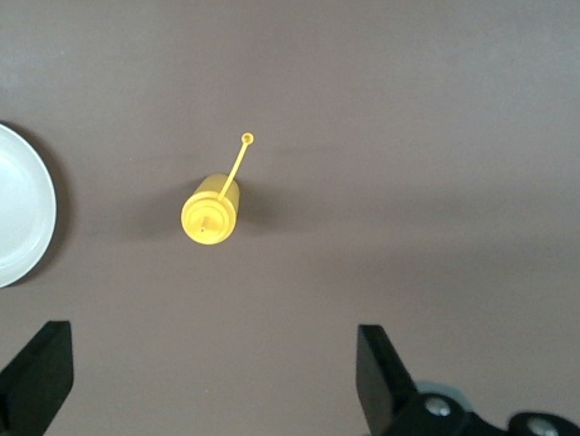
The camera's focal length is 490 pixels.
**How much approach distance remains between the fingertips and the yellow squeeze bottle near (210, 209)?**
About 25.1 centimeters.

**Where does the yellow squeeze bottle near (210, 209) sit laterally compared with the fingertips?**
2.1 centimeters left.

